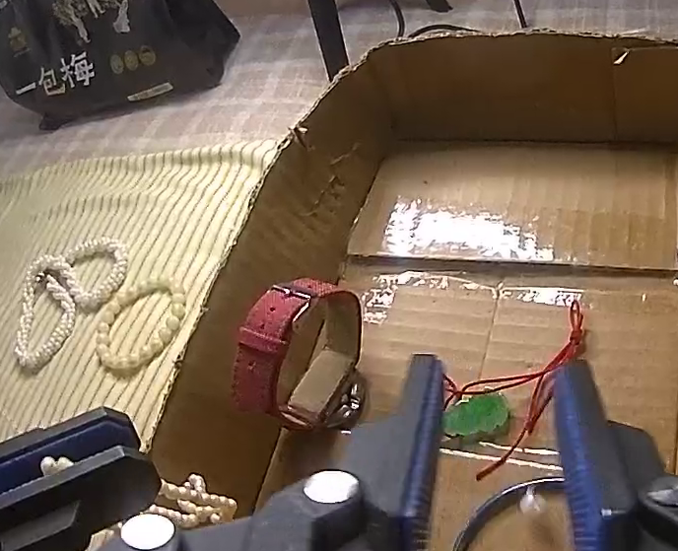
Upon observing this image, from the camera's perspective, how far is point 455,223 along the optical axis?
278 millimetres

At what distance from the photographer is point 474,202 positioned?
0.281 metres

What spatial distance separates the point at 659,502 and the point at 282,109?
37.1 centimetres

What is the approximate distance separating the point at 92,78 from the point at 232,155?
0.663 feet

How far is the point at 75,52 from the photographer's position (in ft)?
1.525

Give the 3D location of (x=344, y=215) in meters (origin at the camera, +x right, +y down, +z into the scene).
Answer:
(0.002, -0.029, 0.294)

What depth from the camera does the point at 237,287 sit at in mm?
240

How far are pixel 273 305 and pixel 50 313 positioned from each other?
0.236 metres

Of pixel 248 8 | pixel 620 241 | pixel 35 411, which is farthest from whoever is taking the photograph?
pixel 248 8

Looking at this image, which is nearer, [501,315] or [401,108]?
[501,315]

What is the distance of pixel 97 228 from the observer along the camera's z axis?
0.404 meters

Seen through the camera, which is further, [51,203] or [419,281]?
[51,203]

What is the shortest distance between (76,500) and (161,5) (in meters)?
0.379

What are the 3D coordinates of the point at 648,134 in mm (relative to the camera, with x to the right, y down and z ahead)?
(146, -66, 255)

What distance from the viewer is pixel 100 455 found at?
13.4 centimetres

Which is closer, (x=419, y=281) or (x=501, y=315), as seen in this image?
(x=501, y=315)

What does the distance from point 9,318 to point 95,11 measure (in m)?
0.242

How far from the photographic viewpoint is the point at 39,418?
321 mm

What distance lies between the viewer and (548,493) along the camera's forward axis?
194 mm

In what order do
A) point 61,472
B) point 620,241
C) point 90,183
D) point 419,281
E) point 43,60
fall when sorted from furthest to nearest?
1. point 43,60
2. point 90,183
3. point 419,281
4. point 620,241
5. point 61,472

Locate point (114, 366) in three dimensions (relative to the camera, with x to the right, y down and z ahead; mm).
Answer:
(-125, 51, 316)

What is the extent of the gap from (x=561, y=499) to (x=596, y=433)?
0.392 feet

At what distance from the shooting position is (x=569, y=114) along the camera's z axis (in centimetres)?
26.9
